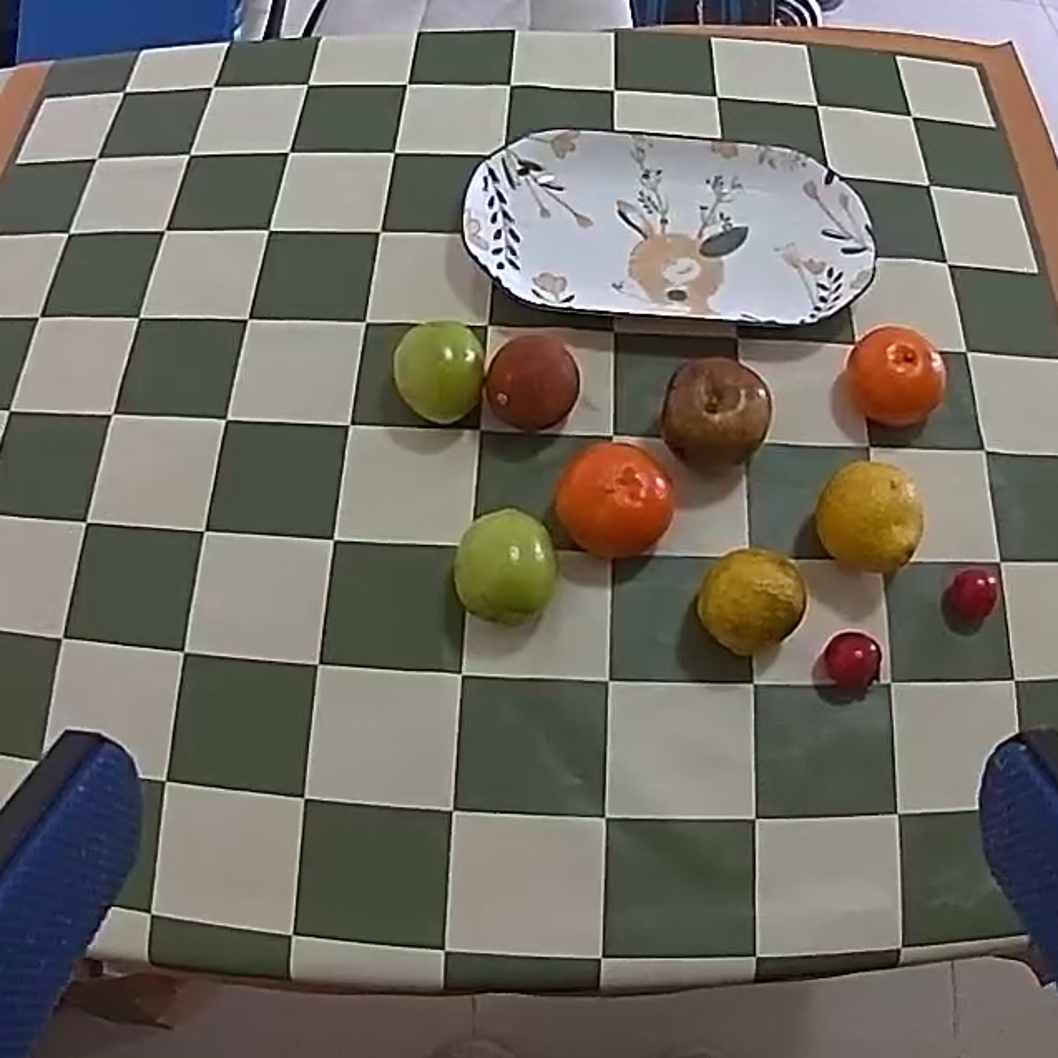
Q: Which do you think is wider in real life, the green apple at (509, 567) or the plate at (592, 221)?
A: the plate
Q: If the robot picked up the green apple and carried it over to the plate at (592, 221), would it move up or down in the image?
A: up
